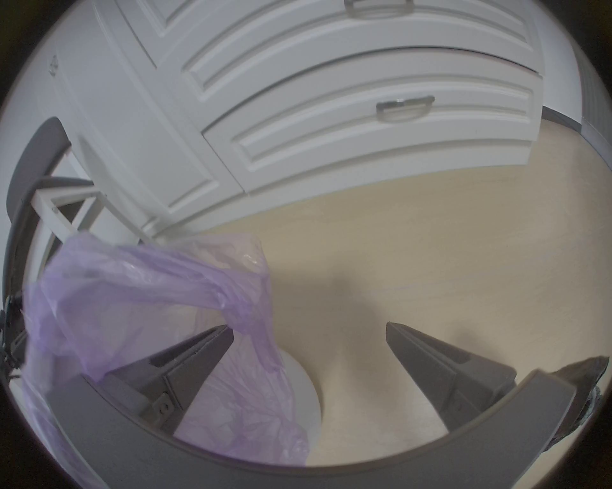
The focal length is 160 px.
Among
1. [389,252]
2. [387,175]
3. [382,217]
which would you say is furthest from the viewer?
[387,175]

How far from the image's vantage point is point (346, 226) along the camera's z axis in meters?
0.323

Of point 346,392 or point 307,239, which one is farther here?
point 307,239

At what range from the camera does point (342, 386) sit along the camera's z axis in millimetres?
169

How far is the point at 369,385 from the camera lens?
6.23 inches

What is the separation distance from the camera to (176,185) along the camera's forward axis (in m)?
0.402

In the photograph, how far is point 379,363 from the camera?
0.557 ft

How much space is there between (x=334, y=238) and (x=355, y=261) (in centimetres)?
6.8

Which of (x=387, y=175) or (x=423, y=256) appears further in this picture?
(x=387, y=175)

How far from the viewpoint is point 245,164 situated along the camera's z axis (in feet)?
1.134

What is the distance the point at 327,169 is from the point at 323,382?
0.392 m

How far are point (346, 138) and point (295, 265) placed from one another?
26.6 cm

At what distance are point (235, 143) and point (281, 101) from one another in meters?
0.135

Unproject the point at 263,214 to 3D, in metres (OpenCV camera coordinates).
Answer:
(-0.124, -0.090, 0.470)

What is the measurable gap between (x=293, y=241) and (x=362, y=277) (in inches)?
6.63

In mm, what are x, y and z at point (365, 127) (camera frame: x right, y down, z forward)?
(110, -218, 258)

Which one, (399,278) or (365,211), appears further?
(365,211)

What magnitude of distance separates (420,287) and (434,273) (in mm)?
32

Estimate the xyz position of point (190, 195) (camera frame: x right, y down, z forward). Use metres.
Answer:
(-0.355, -0.152, 0.434)

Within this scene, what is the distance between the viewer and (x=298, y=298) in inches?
10.73

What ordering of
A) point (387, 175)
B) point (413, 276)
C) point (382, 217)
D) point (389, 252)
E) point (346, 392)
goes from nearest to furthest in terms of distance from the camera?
1. point (346, 392)
2. point (413, 276)
3. point (389, 252)
4. point (382, 217)
5. point (387, 175)

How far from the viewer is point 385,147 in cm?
28.1

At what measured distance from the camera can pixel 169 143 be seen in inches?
11.44
